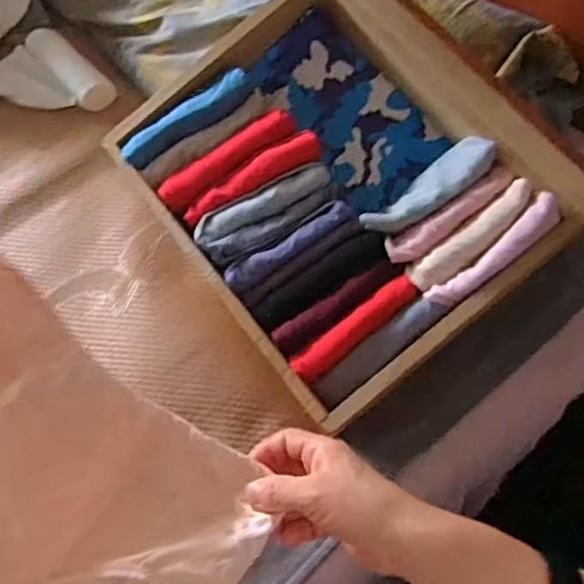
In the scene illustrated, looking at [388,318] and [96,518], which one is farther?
[388,318]

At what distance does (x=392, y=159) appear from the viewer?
2.221 ft

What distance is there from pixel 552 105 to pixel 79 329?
1.930 feet

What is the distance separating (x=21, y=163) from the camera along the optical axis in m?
0.745

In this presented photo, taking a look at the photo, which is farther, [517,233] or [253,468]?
[517,233]

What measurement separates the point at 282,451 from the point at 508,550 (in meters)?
0.164

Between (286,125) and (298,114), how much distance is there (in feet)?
0.246

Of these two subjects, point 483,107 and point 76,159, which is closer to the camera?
point 483,107

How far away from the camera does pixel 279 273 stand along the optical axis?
23.69 inches

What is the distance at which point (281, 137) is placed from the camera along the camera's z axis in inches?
24.67

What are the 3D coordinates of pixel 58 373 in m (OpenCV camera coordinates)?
(-0.169, 0.059, 0.466)

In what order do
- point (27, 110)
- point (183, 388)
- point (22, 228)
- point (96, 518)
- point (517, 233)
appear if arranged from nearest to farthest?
point (96, 518)
point (517, 233)
point (183, 388)
point (22, 228)
point (27, 110)

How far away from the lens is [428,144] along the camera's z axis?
26.29 inches

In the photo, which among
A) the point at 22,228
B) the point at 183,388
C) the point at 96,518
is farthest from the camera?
the point at 22,228

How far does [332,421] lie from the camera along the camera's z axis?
22.16 inches

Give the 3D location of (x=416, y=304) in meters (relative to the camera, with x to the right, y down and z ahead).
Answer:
(0.109, 0.011, 0.572)

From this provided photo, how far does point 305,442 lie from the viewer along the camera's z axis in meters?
0.475

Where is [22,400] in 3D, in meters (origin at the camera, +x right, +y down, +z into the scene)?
(-0.193, 0.078, 0.461)

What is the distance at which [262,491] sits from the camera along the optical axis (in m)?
0.446

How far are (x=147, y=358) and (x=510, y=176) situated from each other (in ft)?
1.238

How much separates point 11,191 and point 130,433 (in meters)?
0.394

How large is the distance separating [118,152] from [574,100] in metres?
0.517

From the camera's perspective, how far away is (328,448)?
1.515 ft
